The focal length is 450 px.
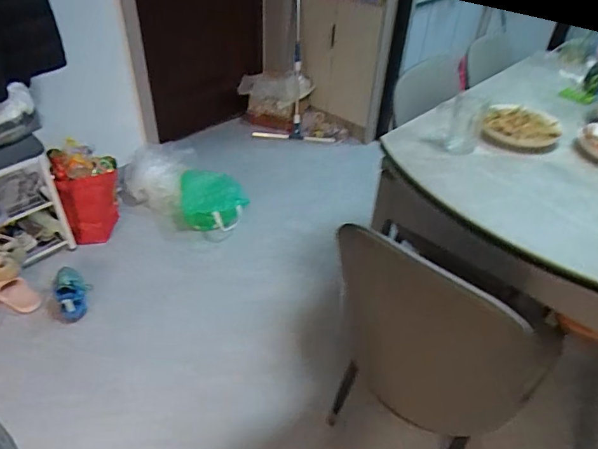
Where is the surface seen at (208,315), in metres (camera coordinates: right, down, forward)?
(-0.345, 0.345, 1.688)

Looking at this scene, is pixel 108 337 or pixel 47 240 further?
pixel 47 240

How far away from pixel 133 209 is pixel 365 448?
138.1 cm

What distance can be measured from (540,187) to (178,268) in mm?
1330

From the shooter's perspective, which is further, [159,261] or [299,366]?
[159,261]

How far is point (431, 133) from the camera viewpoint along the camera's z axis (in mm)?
1096

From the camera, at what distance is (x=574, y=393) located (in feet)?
4.213

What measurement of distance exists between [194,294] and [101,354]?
0.397 m

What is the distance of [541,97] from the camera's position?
1.364m

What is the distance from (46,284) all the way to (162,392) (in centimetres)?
64.5

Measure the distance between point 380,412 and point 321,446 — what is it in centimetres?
20.7

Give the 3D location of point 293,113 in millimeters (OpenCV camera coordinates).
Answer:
(-35, -636, 2579)

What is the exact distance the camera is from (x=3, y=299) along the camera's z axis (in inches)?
61.35

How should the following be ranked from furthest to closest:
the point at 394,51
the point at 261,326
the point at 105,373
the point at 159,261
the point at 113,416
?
the point at 394,51 → the point at 159,261 → the point at 261,326 → the point at 105,373 → the point at 113,416

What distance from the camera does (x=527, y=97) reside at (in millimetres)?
1364

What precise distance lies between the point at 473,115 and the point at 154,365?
1226mm

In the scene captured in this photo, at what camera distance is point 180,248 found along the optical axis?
6.125 feet

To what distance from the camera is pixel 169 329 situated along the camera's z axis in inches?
63.94

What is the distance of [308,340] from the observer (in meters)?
1.617

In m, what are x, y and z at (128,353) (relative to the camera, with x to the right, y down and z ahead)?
(-0.587, 0.443, 1.516)

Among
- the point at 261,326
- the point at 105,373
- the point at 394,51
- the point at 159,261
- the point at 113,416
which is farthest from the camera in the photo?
the point at 394,51

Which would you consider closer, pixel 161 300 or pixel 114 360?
pixel 114 360

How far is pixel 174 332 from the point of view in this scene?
1619mm
